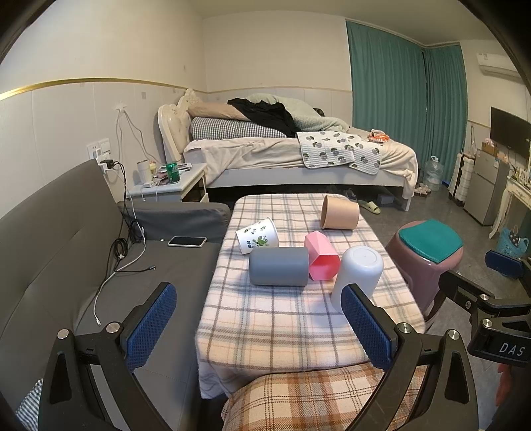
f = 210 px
Q: Would the beige cup located at [338, 213] need a longer hook than the phone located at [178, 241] to pull it in to the camera?
[A] no
[B] yes
A: A
Q: Would nudging the camera leftward bring the phone closer to the middle of the view?
[A] yes
[B] no
A: A
Q: If the gripper traveled in a straight line from the camera to each object, which trip would be shorter, the phone or the beige cup located at [338, 213]?
[A] the beige cup
[B] the phone
A: A
Q: If you edit the photo so the phone and the beige cup located at [338, 213] trade places, would the beige cup located at [338, 213] then be on the left or right of the phone?
[A] left
[B] right
A: A
